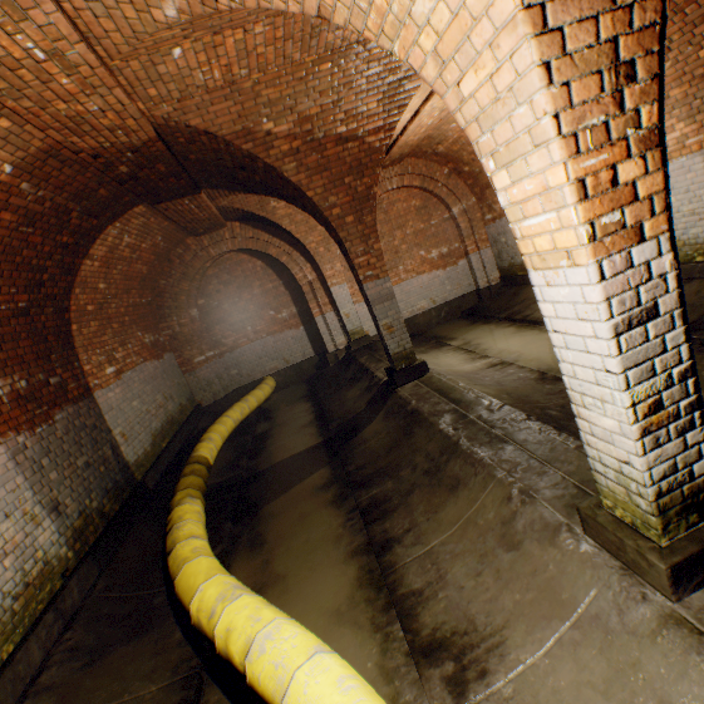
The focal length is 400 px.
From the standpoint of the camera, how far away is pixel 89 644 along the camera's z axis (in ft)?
12.3

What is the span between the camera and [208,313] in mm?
11508

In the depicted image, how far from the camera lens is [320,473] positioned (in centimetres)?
601

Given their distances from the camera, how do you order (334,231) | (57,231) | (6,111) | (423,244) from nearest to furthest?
(6,111), (57,231), (334,231), (423,244)

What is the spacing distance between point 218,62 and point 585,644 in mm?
5288

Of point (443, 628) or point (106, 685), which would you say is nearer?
point (443, 628)

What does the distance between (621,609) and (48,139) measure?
5.90 m

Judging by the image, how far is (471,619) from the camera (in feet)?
8.98

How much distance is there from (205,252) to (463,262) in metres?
7.49

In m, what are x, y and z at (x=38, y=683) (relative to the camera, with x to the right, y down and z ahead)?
(-2.56, 2.71, 3.36)

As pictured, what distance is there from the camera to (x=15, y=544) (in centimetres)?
395

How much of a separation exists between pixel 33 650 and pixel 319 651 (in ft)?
9.78

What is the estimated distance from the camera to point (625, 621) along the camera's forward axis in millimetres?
2110

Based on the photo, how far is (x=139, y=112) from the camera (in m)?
3.97

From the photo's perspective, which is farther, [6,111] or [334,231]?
[334,231]

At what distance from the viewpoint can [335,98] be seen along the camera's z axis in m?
5.02

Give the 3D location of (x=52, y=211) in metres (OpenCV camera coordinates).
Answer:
(-3.63, -1.71, 4.96)

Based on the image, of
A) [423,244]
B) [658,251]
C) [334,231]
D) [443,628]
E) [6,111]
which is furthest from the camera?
[423,244]

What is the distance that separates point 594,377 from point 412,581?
7.41 feet

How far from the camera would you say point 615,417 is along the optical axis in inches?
79.9

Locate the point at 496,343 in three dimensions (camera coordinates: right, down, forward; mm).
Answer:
(3136, -195, 8620)

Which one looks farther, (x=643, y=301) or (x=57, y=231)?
(x=57, y=231)

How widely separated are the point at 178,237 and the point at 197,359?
10.6ft
